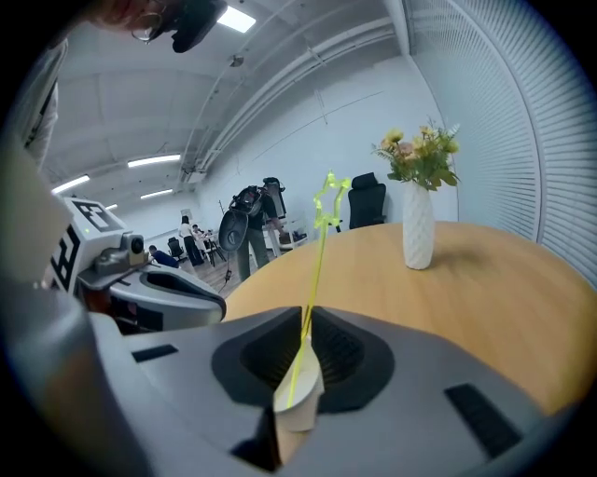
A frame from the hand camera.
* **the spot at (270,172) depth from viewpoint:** 2.80 metres
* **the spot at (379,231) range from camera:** 0.66 metres
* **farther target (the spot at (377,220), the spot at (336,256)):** The spot at (377,220)
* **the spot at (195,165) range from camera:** 3.69 metres
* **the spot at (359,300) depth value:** 0.26 metres
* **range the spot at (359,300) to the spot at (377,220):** 1.27 metres
